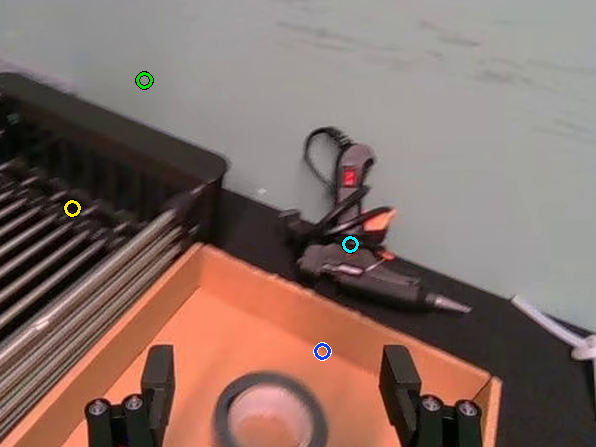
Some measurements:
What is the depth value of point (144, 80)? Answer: roughly 44 centimeters
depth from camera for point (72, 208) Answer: roughly 39 centimeters
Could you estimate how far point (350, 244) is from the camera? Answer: roughly 37 centimeters
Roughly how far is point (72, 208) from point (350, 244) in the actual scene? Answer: roughly 22 centimeters
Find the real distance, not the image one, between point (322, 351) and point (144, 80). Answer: roughly 28 centimeters
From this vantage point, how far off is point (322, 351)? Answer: roughly 34 centimeters
